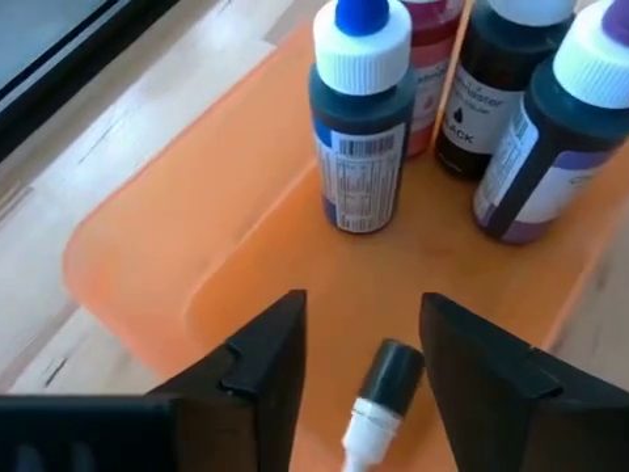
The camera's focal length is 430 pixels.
1. With the dark bottle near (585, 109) as the reference, is the orange tray near (212, 236) to its left or right in the image?
Left.
2. In comparison to the dark bottle, how is the orange tray near (212, 236) placed relative to the camera: farther or closer?
Farther.
3. Avoiding the dark bottle: gripper up or down in frame?
Down.
